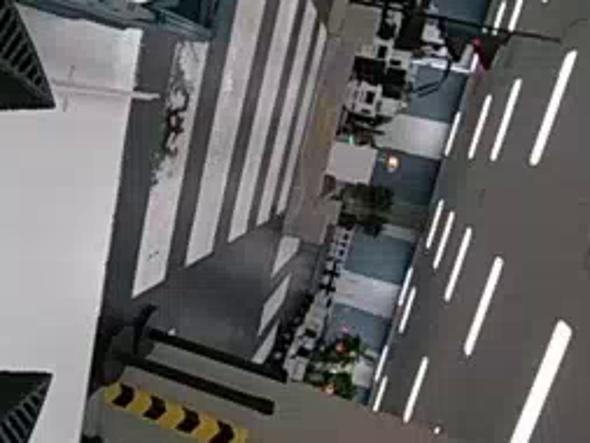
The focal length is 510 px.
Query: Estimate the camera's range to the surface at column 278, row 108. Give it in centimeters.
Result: 479.1 cm, roughly.
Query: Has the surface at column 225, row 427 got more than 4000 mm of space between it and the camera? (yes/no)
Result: No
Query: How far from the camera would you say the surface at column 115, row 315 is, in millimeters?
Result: 2494 mm, roughly.
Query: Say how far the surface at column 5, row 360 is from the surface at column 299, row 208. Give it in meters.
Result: approx 6.573 m
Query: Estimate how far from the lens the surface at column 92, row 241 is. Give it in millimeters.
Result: That's 645 mm.
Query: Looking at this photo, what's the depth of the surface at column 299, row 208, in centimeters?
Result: Roughly 707.9 cm.
